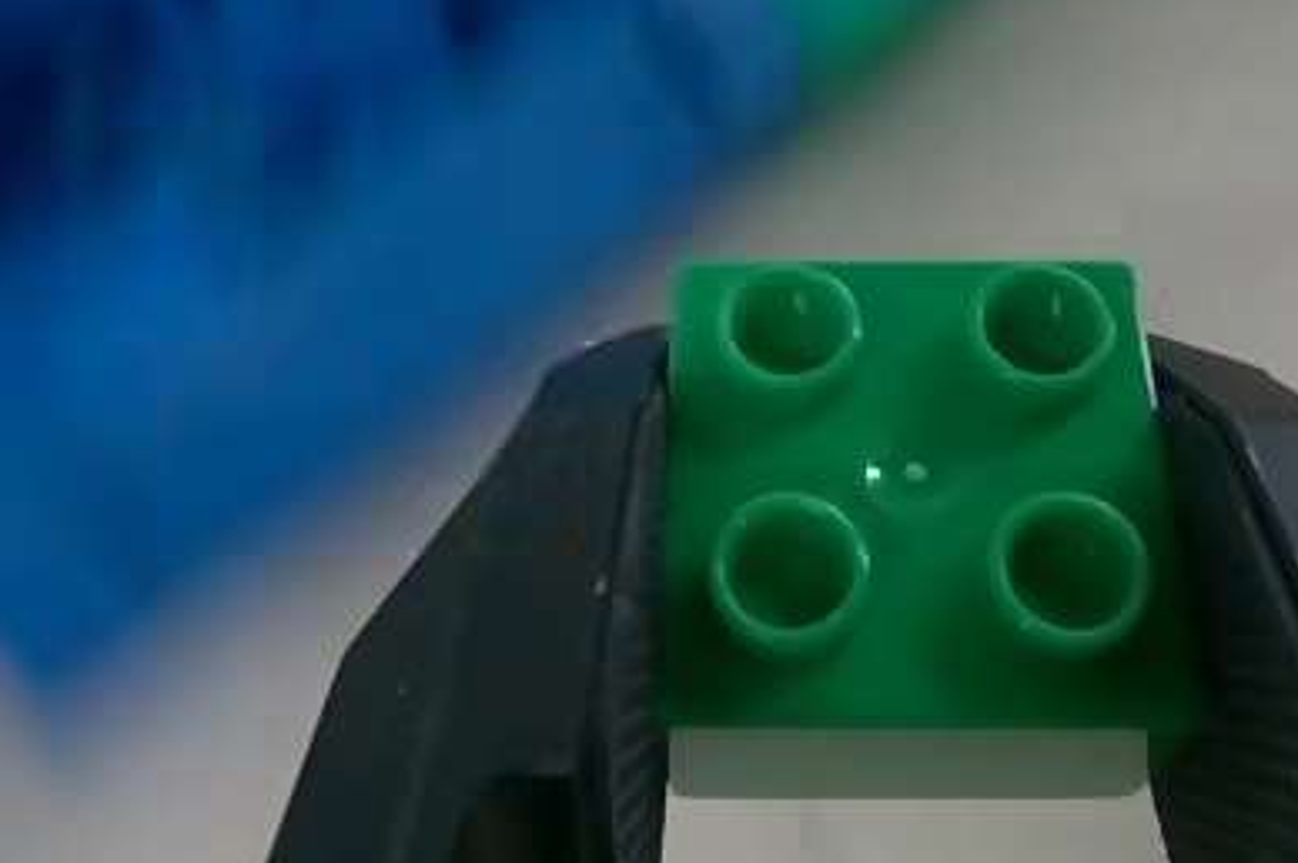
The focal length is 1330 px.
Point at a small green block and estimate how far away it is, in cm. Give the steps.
Location: (904, 533)
Endpoints: (930, 262), (930, 797)
Apparent size = 797 - 262 = 535 px
Actual size ~ 3.4 cm
Distance from the camera = focal length * actual size / apparent size = 1330 * 3.4 / 535 = 8.5 cm
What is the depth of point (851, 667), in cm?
7.5
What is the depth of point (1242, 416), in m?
0.075
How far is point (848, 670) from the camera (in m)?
0.075
